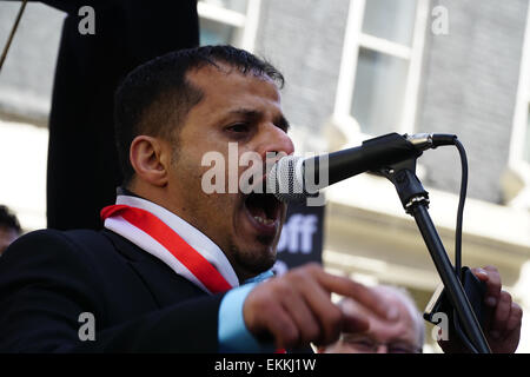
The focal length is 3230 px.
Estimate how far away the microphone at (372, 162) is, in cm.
334.4
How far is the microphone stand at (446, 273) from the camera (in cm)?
330.5
